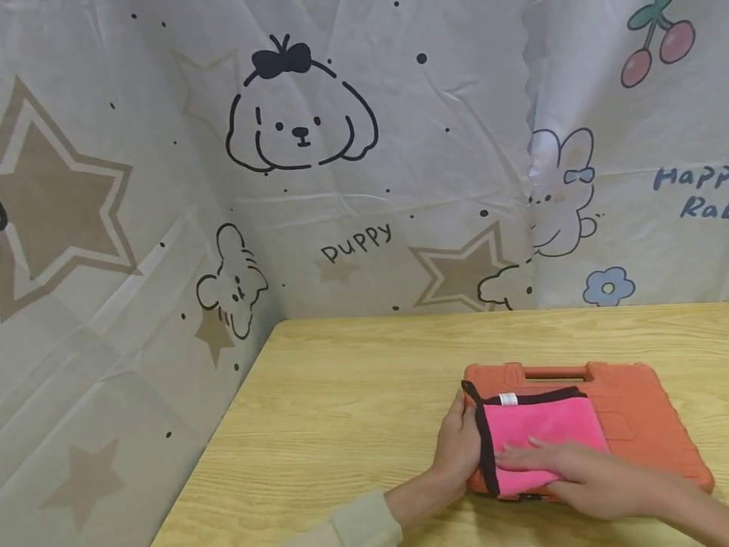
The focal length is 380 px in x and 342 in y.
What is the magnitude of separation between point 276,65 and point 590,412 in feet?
2.130

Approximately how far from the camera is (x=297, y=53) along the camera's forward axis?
0.530m

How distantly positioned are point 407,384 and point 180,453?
339 millimetres

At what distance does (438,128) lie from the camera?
1.811ft

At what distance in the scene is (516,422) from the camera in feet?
1.456

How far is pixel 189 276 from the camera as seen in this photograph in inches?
24.75

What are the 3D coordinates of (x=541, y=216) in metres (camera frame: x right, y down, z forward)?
(0.297, -0.107, 0.605)

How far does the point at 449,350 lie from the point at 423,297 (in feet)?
0.412

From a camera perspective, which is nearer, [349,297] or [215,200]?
[215,200]

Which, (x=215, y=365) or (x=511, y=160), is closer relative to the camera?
(x=511, y=160)

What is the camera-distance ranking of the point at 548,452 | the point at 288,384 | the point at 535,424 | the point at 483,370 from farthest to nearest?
the point at 288,384
the point at 483,370
the point at 535,424
the point at 548,452

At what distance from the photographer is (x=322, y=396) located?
2.090 feet

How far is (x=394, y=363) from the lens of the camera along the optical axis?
666mm

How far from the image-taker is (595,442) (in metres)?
0.406

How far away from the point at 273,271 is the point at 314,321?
14.4 cm

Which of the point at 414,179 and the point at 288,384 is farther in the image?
the point at 288,384

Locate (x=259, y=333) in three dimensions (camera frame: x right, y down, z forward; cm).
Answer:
(-20.9, 13.5, 79.8)

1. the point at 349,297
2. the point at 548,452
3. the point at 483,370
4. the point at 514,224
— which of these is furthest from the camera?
the point at 349,297

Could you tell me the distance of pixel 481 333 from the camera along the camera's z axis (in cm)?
68.7

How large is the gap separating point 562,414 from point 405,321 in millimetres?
371

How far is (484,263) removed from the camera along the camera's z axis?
2.182 ft

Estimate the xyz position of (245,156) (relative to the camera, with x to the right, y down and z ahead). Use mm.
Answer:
(-183, -202, 621)

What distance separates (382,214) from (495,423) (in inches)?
15.51
